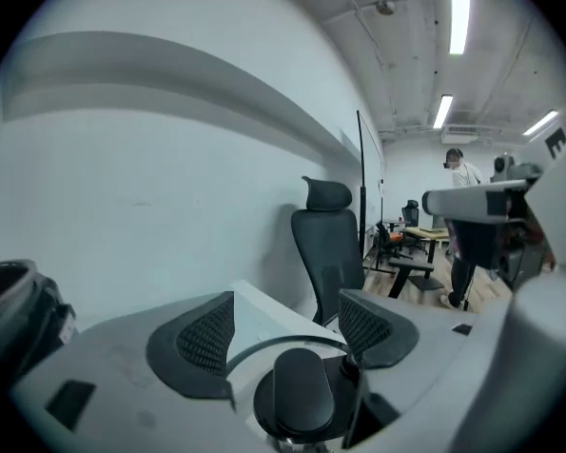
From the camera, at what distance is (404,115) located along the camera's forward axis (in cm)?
206.3

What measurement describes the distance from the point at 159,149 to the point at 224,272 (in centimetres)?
48.0

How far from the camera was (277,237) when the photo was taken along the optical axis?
731 mm

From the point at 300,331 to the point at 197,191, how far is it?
1.628 feet

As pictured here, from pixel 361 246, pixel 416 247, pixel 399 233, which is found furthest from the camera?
pixel 416 247

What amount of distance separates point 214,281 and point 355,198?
1.736 meters

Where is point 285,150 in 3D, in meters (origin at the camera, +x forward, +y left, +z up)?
(0.716, -0.014, 0.406)

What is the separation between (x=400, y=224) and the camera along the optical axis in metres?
2.316

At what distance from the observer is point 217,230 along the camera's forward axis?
500 millimetres

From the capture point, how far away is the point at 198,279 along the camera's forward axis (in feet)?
1.495

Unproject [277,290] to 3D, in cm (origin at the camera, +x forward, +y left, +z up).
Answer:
(76.6, 3.3, -35.8)

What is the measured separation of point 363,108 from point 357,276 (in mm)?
2379

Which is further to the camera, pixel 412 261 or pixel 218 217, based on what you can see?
pixel 412 261

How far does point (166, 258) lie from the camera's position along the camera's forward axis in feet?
1.237

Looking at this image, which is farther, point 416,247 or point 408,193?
point 408,193

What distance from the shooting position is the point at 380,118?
94.21 inches

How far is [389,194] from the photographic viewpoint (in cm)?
355.2

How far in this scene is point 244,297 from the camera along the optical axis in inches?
15.65

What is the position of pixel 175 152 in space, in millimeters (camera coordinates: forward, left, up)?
(358, 336, 227)

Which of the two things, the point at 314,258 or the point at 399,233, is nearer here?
the point at 314,258

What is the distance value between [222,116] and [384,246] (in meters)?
2.680

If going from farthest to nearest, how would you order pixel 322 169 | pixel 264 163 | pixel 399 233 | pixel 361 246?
pixel 399 233, pixel 322 169, pixel 361 246, pixel 264 163

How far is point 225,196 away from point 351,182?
148.3 centimetres
